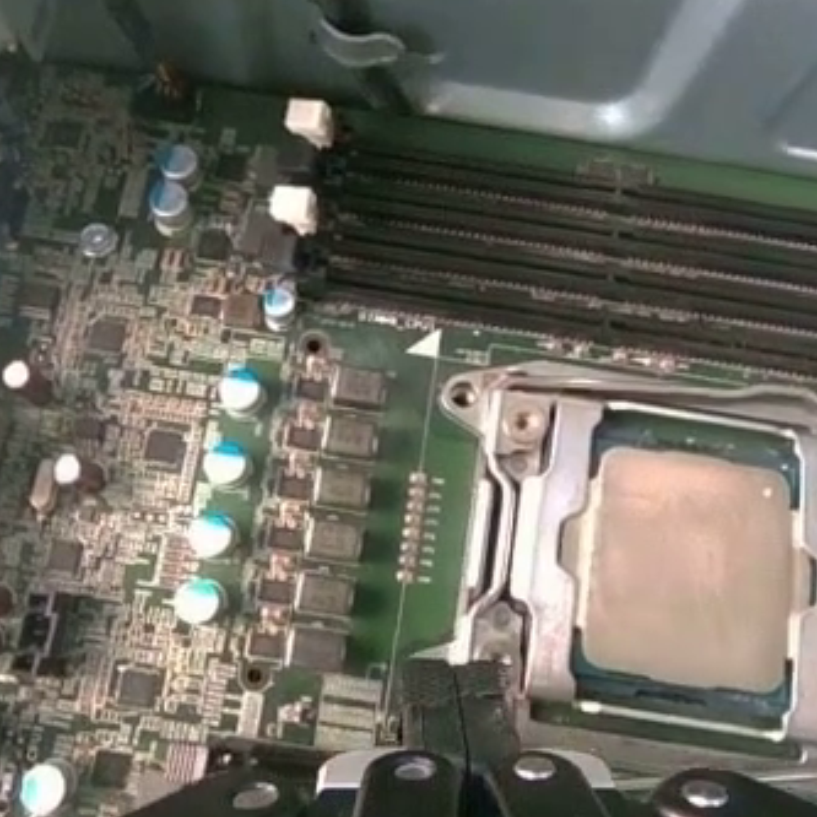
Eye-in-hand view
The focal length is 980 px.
[INFO] object width the cpu: 1.6 in
